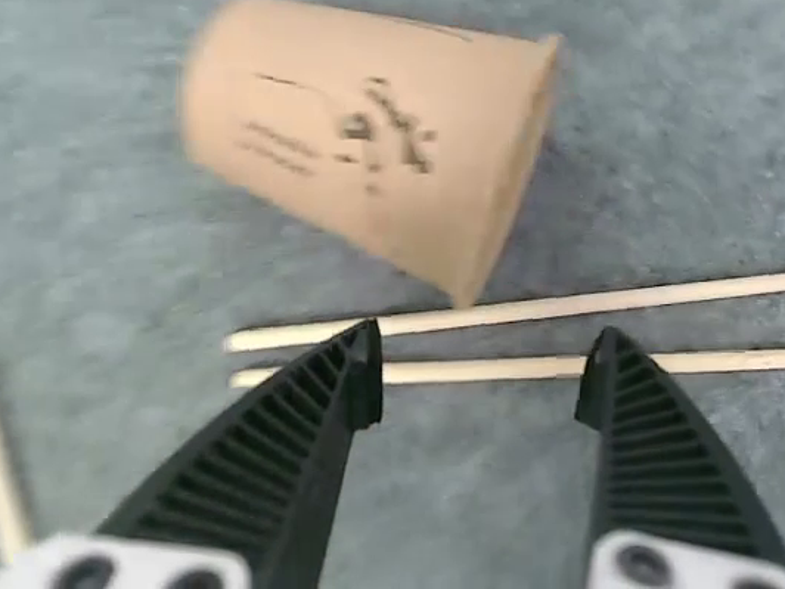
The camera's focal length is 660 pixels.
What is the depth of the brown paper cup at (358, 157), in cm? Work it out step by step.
True span: about 6.1 cm
Opposite edges: (347, 238), (378, 15)
Span in the image = sqrt((378 - 347)^2 + (238 - 15)^2) = 225 px
Depth = focal length * true span / span in the image = 660 * 6.1 / 225 = 17.9 cm
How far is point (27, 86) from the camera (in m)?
0.23
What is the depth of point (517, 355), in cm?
20.8
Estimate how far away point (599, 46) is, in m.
0.23
